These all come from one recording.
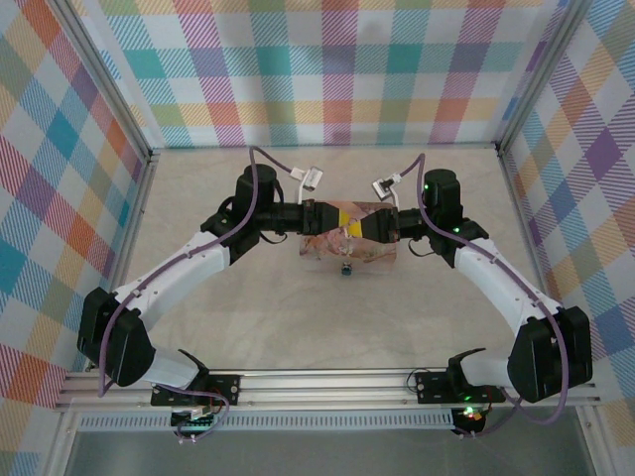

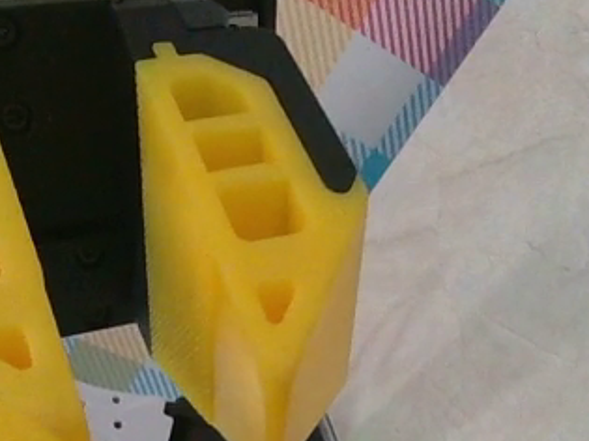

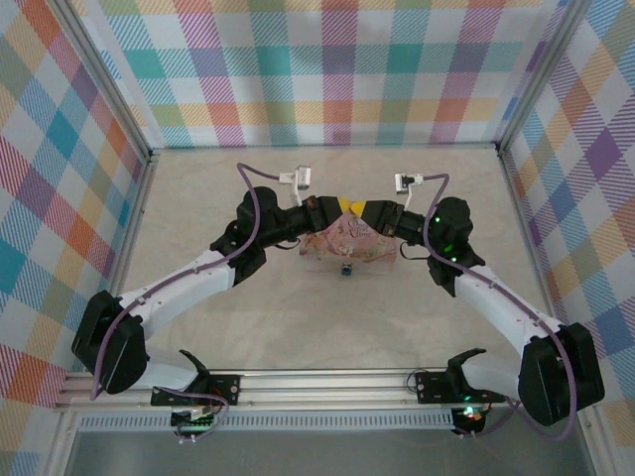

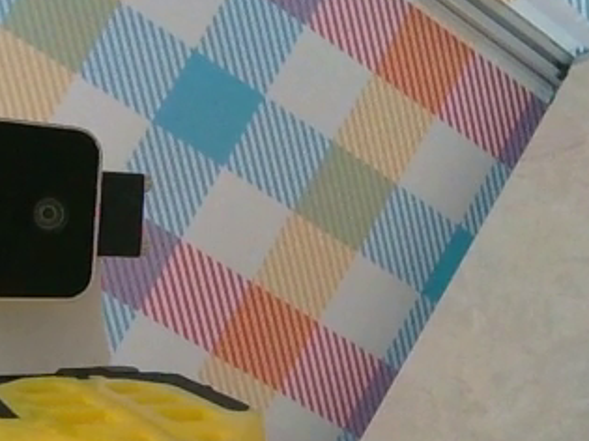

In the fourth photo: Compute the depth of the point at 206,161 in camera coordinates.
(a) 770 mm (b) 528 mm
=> (a) 770 mm
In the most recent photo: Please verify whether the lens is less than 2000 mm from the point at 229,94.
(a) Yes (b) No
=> (a) Yes
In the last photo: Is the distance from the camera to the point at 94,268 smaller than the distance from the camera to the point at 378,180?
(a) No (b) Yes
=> (b) Yes
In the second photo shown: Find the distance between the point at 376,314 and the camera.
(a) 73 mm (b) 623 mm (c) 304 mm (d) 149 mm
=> (b) 623 mm
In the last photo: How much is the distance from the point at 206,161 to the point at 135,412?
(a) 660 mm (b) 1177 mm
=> (a) 660 mm
